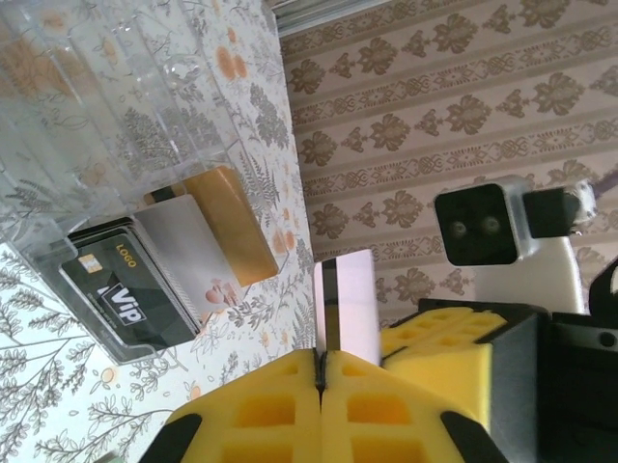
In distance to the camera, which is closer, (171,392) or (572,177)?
(171,392)

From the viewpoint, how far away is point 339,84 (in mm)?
707

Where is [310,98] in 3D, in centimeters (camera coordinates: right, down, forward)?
(-0.4, -25.8, 72.7)

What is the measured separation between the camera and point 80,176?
0.794 ft

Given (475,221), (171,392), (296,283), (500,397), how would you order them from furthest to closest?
(296,283), (171,392), (475,221), (500,397)

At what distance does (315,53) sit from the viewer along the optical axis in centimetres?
72.1

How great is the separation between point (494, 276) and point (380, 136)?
1.736 feet

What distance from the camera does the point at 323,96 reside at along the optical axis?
719 mm

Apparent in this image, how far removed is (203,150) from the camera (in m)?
0.38

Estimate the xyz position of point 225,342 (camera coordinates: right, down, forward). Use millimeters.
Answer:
(-85, 109, 369)

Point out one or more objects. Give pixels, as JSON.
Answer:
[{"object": "clear box", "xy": [88, 107]}]

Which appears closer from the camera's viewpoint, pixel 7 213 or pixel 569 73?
pixel 7 213

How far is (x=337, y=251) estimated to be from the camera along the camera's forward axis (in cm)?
72.0

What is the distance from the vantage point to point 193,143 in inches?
14.51

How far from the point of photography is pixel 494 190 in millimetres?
176

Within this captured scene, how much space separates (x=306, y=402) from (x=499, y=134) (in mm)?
665

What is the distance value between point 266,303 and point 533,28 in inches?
23.72

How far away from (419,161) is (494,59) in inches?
8.02
